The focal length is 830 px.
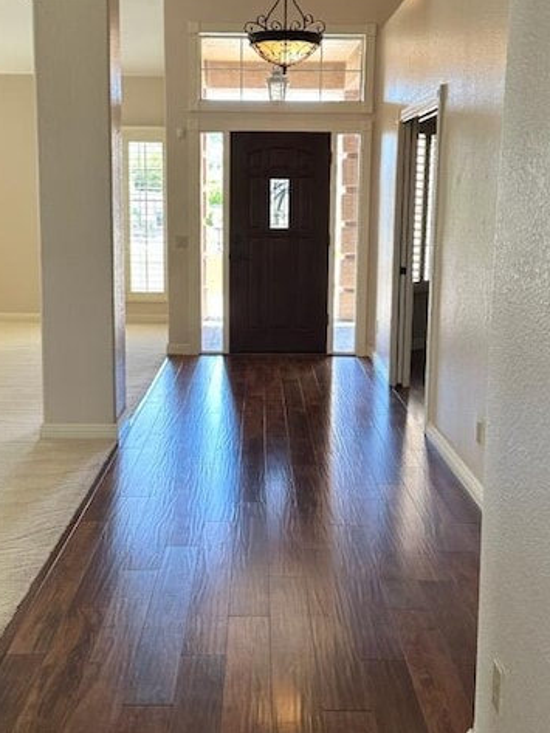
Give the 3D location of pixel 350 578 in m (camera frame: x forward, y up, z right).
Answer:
(3.20, -0.81, 0.29)

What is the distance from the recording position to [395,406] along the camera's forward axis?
598 centimetres

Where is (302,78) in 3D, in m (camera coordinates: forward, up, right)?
(7.57, 2.65, 0.25)

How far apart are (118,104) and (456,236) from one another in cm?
219

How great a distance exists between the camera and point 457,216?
14.8 ft

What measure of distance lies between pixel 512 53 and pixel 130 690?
198 centimetres

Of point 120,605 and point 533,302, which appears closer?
point 533,302

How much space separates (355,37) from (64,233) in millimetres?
3950

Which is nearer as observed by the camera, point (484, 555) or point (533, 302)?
point (533, 302)

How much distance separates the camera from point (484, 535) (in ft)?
6.78

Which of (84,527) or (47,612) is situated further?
(84,527)

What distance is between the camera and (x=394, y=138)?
6499 millimetres

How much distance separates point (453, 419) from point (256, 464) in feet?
3.69

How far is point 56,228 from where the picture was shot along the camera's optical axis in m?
4.82

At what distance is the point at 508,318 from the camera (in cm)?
185

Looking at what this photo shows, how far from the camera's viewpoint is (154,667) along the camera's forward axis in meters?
2.56

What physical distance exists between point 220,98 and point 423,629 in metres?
5.85

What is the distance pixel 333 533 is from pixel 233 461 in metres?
1.14

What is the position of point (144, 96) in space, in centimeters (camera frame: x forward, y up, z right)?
(979, 322, -156)

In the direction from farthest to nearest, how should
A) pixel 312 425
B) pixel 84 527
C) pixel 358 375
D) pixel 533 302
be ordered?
pixel 358 375
pixel 312 425
pixel 84 527
pixel 533 302

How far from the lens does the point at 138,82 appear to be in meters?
9.79

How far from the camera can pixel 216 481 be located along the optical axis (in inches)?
170

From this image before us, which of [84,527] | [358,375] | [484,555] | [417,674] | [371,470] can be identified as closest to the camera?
[484,555]
